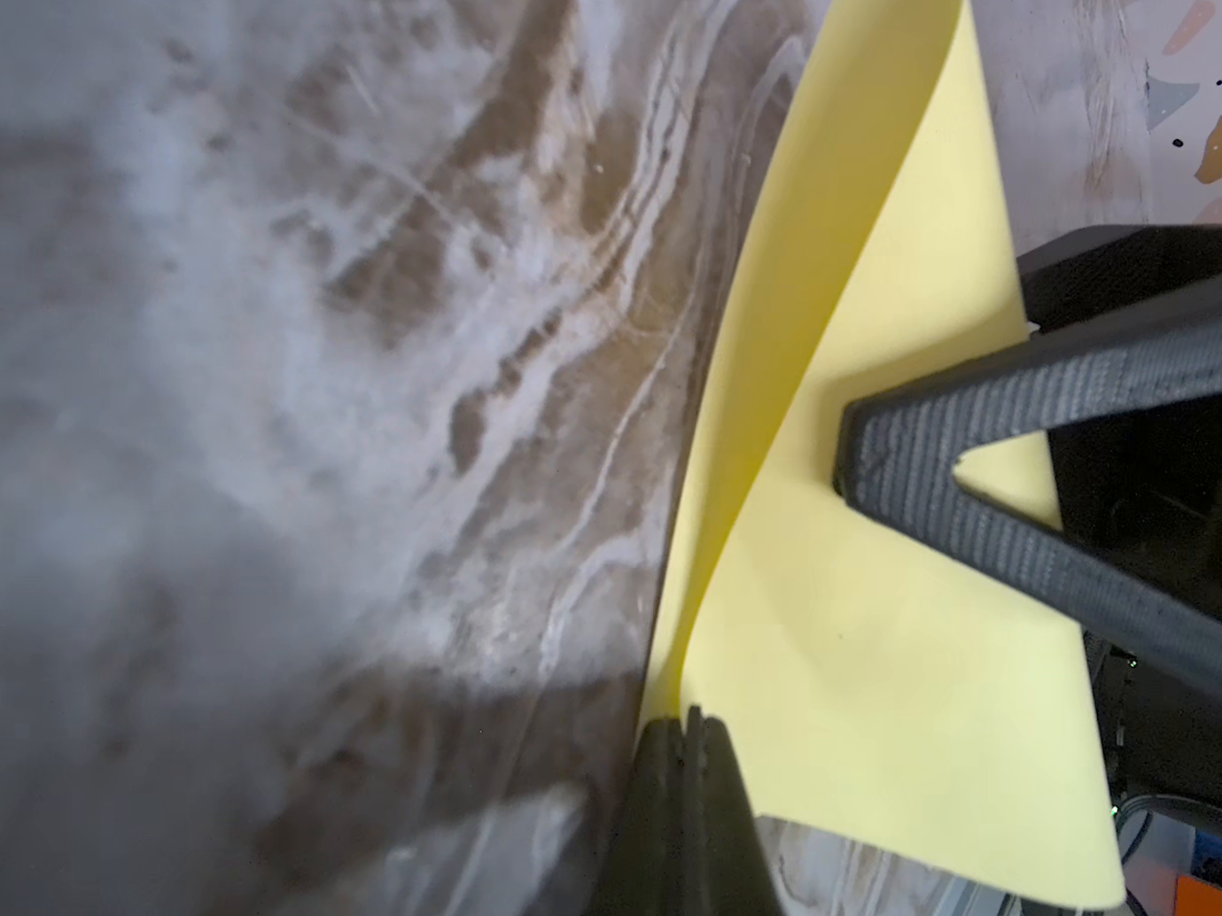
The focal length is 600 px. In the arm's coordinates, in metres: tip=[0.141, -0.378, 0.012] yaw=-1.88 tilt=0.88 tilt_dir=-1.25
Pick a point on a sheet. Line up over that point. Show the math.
Sheet: at (877, 687)
Going straight down, the gripper lands at: (664, 738)
Offset right in the image ≈ 0.029 m
Offset up in the image ≈ 0.006 m
Image right, in the arm's axes = (cos(yaw), sin(yaw)) = (cos(-1.88), sin(-1.88)) = (-0.304, -0.953)
Image up, in the arm's axes = (-sin(yaw), cos(yaw)) = (0.953, -0.304)
Move = offset right * image right + offset up * image up = 0.029 * (-0.304, -0.953) + 0.006 * (0.953, -0.304) = (-0.003, -0.029) m
Goal = tip + move = (0.141, -0.378) + (-0.003, -0.029) = (0.138, -0.407) m
Distance to move = sqrt((-0.003)^2 + (-0.029)^2) = 0.029 m
Lined up before the move (within 0.02 m)? 0.029 >= 0.02, so no
